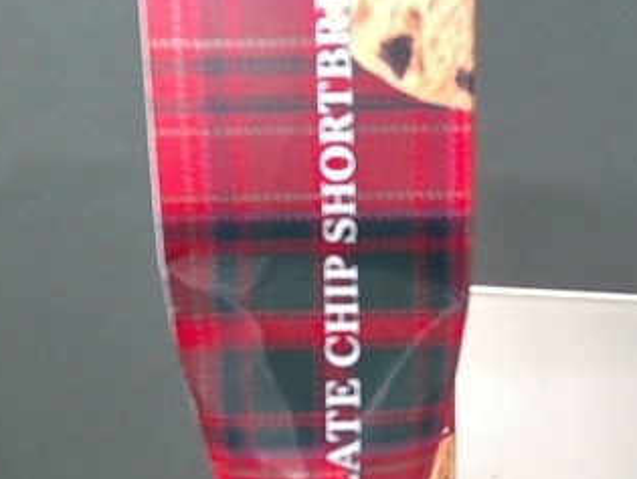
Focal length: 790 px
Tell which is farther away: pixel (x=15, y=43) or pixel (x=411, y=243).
pixel (x=15, y=43)
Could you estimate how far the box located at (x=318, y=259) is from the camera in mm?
99
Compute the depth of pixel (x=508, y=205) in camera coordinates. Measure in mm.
463
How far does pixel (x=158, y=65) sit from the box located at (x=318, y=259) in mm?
31
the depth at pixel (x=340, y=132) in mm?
99
